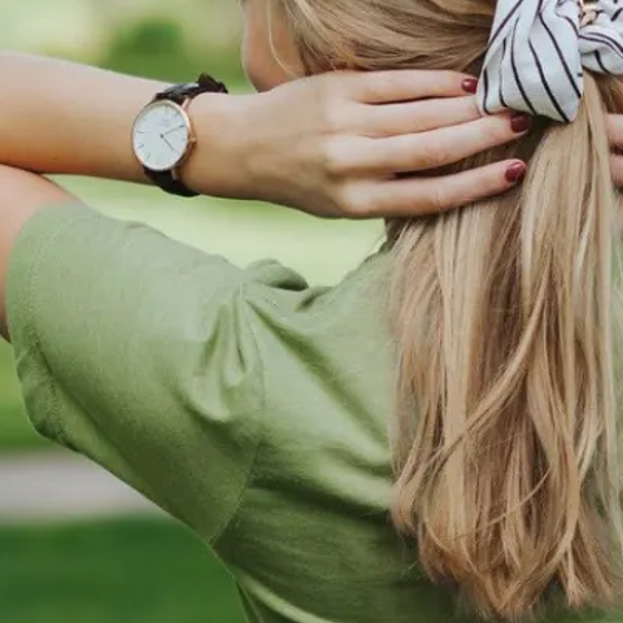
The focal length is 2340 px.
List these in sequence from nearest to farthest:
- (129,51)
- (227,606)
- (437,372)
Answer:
(437,372), (227,606), (129,51)

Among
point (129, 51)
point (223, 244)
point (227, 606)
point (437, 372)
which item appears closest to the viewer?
point (437, 372)

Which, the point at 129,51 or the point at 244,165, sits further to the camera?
the point at 129,51

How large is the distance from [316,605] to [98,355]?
226 millimetres

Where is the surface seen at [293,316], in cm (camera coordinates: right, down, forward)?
(-1, 0, 153)

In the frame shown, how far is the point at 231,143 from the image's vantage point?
68.4 inches

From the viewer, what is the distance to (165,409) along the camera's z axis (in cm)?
155

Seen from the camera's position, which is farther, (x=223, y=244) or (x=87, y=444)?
(x=223, y=244)

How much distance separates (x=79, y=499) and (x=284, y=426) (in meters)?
7.49

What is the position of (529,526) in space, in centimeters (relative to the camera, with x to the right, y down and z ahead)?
(14, 14, 152)

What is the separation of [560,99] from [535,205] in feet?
0.23

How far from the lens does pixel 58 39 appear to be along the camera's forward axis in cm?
3966

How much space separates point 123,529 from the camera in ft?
27.4

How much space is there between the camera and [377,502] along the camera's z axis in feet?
5.03

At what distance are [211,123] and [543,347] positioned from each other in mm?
362

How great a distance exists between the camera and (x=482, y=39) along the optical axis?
1599 millimetres

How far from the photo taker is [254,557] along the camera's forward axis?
5.24 feet

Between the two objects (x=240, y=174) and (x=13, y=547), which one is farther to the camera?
(x=13, y=547)

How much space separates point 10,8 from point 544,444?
41678 millimetres

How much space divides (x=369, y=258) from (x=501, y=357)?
0.45 ft

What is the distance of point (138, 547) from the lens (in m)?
8.08

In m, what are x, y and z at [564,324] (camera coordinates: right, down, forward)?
(0.16, 0.01, 1.50)

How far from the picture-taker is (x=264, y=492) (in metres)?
1.56
